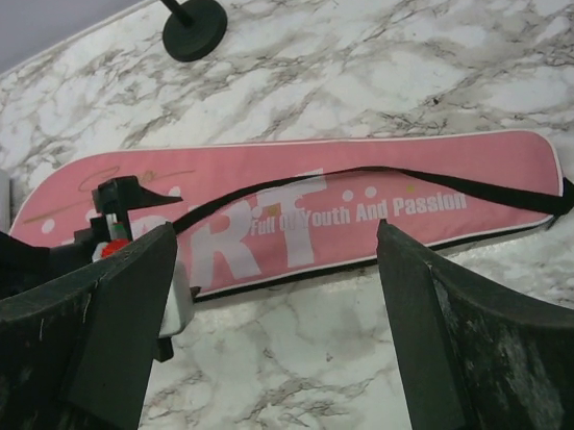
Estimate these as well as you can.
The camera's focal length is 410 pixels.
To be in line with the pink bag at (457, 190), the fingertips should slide 0.17 m right.
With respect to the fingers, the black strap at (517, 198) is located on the right.
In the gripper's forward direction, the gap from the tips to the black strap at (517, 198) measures 0.15 m.
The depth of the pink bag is 0.39 m.
